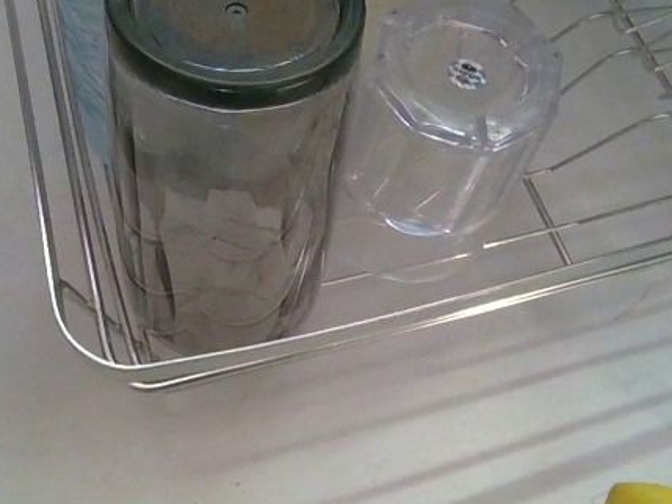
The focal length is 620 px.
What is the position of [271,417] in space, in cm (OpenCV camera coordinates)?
(-2.8, 7.2, 26.2)

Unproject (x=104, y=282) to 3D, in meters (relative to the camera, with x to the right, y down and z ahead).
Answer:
(-0.106, 0.014, 0.273)

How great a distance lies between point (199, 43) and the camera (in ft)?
0.438

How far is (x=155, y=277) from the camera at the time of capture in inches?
7.71

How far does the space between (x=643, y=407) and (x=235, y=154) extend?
0.809ft

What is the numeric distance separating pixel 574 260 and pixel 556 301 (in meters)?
0.027

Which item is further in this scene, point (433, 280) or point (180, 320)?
point (433, 280)

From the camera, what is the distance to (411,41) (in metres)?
0.211

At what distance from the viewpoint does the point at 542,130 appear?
218mm

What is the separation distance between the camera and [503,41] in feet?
0.727

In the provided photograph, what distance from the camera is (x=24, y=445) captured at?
0.236 meters

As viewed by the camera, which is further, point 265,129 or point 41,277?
point 41,277

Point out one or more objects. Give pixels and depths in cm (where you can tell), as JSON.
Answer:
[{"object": "smoky grey cup", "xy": [224, 180], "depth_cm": 15.1}, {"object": "clear cup", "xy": [451, 119]}]

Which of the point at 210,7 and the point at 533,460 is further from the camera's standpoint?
the point at 533,460

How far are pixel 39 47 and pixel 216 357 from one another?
0.807 feet

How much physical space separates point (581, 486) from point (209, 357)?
0.196 m

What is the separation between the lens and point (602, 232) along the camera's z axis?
0.338 meters

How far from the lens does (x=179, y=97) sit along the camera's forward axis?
131 mm
